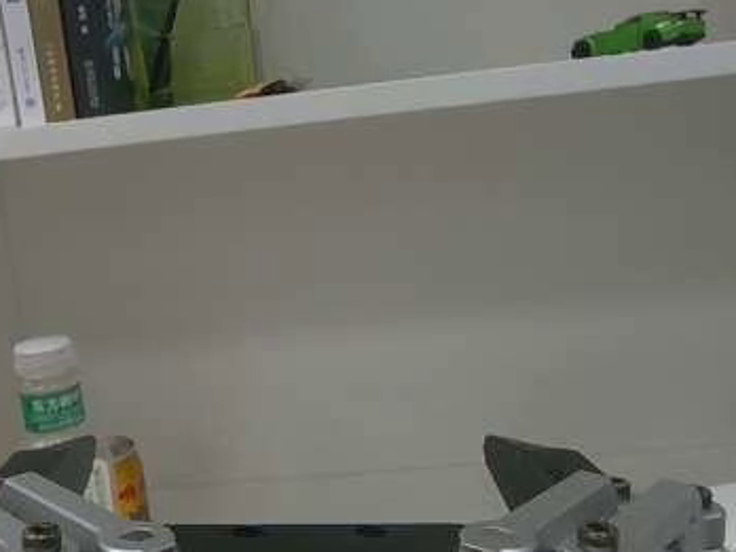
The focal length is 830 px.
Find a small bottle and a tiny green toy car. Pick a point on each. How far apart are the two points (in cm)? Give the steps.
Small bottle: at (45, 360), depth ≈ 54.3 cm
Tiny green toy car: at (656, 28), depth ≈ 49.9 cm
Offset in the image plane ≈ 43.1 cm
Depth offset = 54.3 − 49.9 = 4.4 cm
Distance = √(offset in the image plane² + depth offset²) = √(43.1² + 4.4²) = 43.3 cm
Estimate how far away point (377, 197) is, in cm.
72.4
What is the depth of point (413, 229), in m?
0.726
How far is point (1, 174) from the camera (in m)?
0.749
